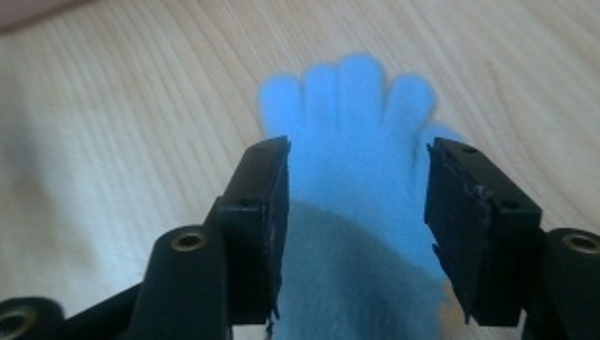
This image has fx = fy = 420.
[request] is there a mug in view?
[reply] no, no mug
[request] How far is the blue glove located at (348,145) from me, looking through this camera in centimeters? Round it.
[reply] 17 centimeters
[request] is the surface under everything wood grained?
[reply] yes, light wood grain
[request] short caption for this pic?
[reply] Blue glove between black gripper jaws
